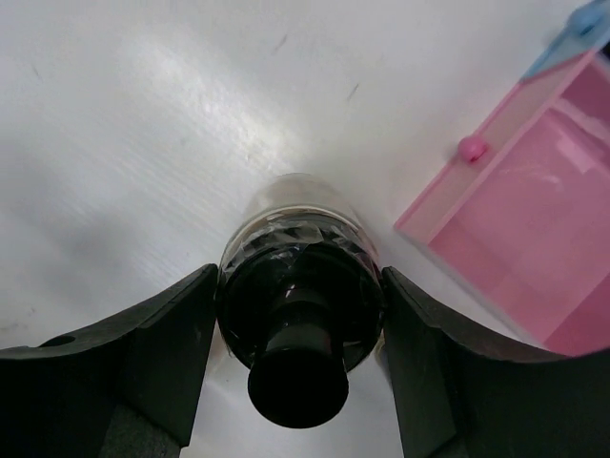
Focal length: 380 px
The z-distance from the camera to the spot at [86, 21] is 26.9 cm.
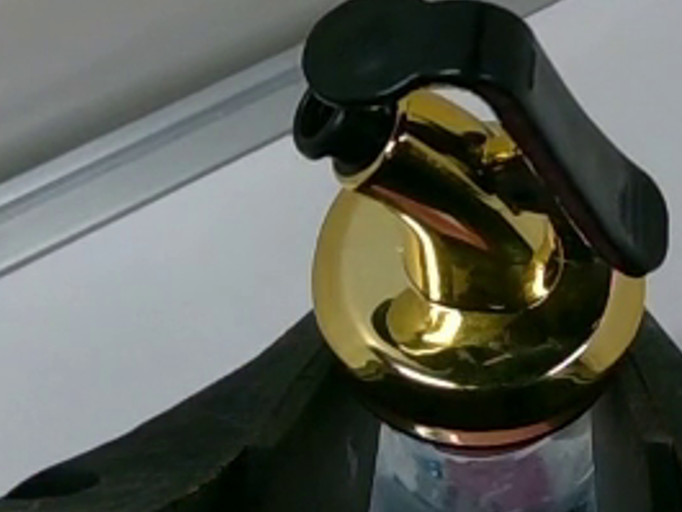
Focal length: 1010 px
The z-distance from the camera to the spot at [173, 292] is 41.5 cm.
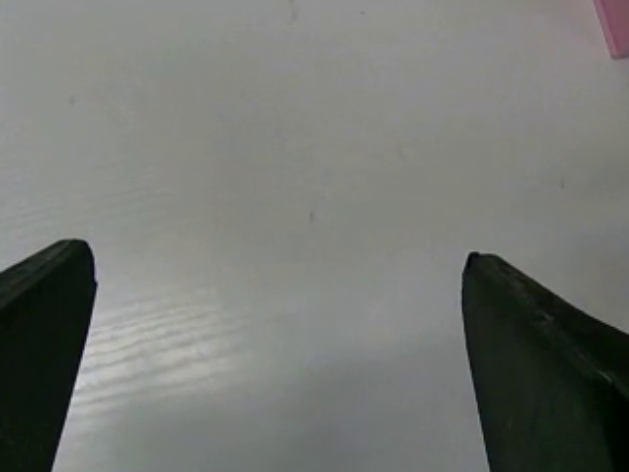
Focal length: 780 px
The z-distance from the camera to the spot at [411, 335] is 33.5 cm.
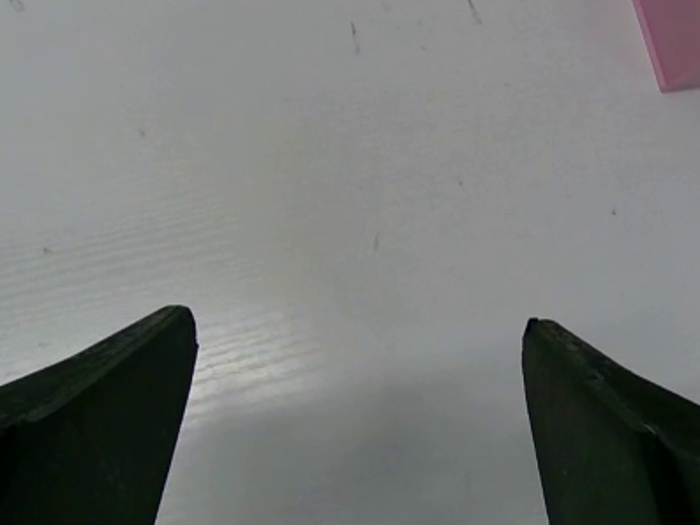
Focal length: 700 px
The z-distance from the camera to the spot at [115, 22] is 32.0 cm.
